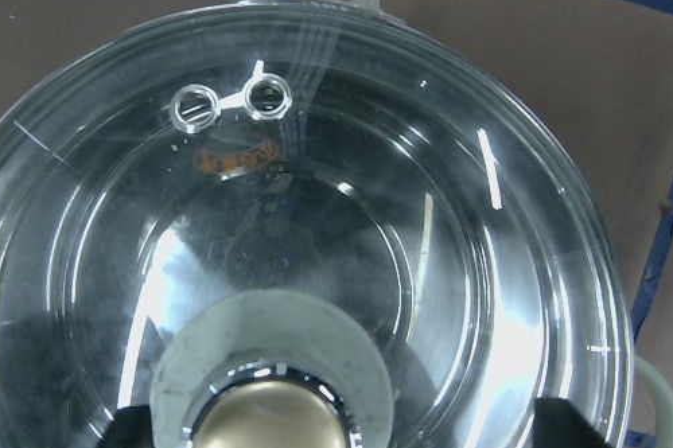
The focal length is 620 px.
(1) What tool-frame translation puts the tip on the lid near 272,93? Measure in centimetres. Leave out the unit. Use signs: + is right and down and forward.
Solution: [-1.9, -8.6, 5.7]
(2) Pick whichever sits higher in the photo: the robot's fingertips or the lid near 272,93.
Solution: the lid near 272,93
